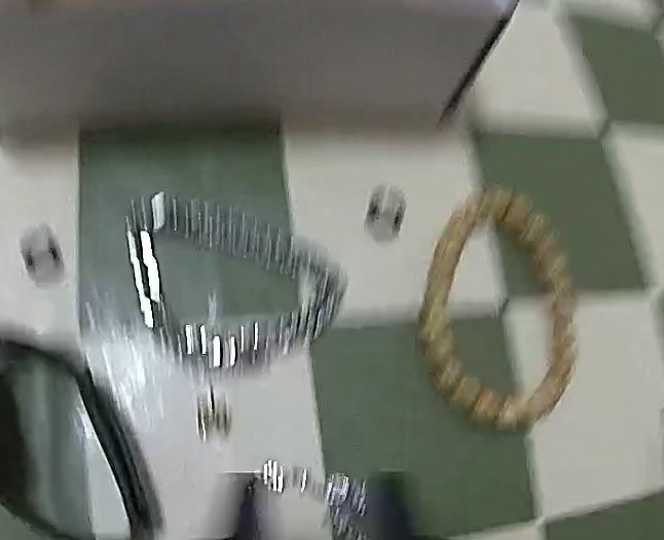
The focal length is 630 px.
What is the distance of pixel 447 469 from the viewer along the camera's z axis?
20.1cm

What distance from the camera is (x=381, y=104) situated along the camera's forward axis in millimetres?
232

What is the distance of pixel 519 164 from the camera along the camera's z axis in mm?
250

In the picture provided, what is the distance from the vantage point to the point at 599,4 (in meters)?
0.302

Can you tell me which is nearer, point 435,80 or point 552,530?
point 552,530

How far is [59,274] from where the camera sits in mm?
198

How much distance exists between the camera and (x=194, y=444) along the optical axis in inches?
7.41

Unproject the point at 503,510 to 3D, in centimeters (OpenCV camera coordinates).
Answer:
(5.9, 8.1, 20.0)

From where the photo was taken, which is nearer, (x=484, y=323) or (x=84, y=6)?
(x=84, y=6)

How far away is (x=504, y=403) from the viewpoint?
0.679ft

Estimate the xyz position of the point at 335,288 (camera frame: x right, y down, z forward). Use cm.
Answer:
(0.1, 0.6, 21.5)

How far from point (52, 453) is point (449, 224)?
15.8 centimetres

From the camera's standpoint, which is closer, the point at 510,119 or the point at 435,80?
the point at 435,80

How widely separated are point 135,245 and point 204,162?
4.0cm

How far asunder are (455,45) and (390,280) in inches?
3.33

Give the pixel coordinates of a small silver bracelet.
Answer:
(317,503)

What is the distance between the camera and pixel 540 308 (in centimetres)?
22.9

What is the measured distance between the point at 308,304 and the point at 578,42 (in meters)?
0.197
